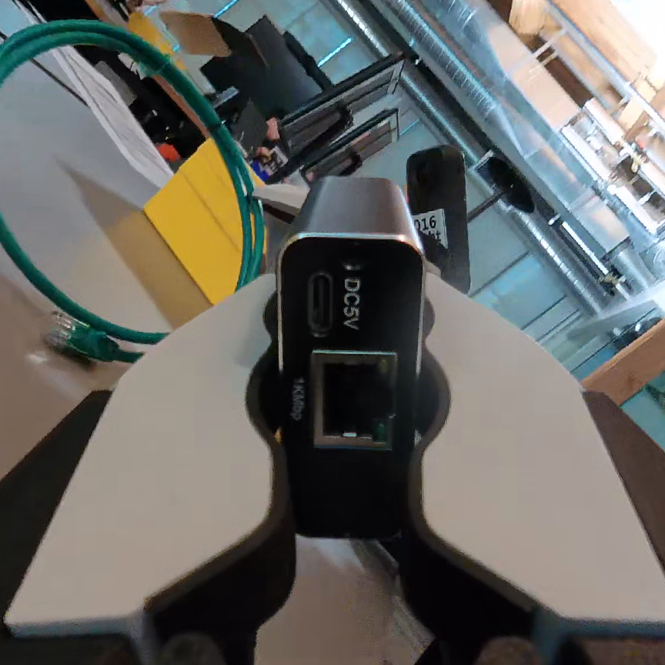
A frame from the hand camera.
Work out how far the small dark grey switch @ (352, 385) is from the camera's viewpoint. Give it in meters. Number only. 0.098
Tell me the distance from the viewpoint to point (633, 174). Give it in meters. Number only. 4.858
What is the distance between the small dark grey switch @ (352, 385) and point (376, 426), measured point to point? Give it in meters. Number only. 0.008
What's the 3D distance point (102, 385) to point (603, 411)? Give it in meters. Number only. 0.238
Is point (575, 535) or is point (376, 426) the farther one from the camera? point (376, 426)
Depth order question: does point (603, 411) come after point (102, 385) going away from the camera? no
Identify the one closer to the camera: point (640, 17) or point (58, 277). point (58, 277)
